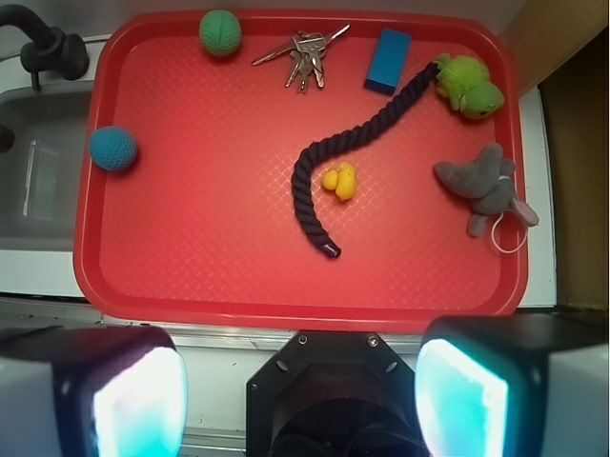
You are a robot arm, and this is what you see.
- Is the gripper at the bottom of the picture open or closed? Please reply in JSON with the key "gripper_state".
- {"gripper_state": "open"}
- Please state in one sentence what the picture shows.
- The picture shows an overhead view of assorted small toys and household items on a red tray beside a sink, with a gripper at the lower edge.
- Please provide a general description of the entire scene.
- A red tray holding several small objects, including textured balls, a bunch of keys, a blue block, a small yellow duck and soft toys, is seen from above. A dark twisted rope lies across the tray, and part of a grey sink with a black tap is visible on the left. The two jaws of a gripper, with bright glowing areas, appear at the bottom of the picture.
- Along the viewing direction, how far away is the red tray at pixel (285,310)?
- 28.8 centimetres, roughly.
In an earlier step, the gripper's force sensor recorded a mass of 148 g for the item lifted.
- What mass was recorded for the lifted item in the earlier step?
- The recorded mass was 148 g.
